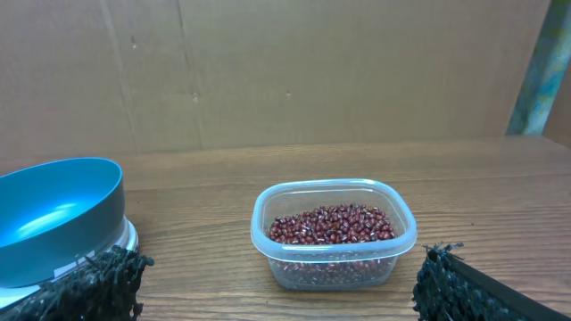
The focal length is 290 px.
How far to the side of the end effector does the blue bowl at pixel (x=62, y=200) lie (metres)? 0.284 meters left
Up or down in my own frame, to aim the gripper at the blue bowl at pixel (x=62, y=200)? Down
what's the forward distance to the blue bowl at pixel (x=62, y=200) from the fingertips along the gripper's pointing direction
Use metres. Around 0.238 meters
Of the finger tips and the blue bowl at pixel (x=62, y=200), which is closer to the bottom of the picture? The finger tips
